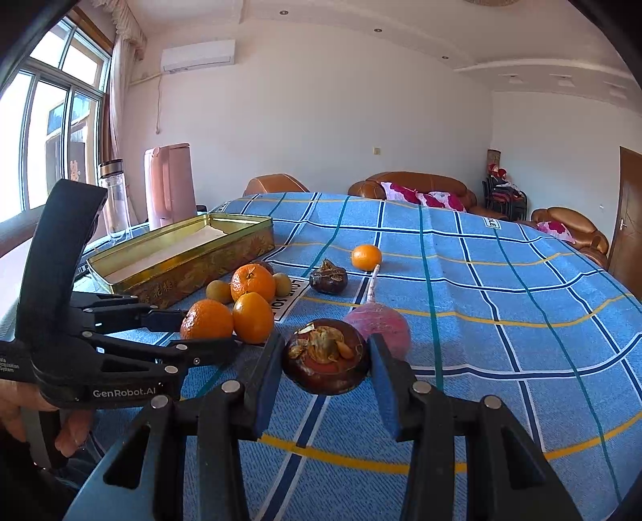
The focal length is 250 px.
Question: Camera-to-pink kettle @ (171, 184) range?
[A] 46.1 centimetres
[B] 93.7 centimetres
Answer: [A] 46.1 centimetres

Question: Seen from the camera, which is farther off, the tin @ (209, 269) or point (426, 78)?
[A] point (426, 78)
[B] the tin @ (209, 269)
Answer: [A] point (426, 78)

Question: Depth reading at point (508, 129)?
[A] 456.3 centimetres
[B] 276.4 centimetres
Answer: [B] 276.4 centimetres

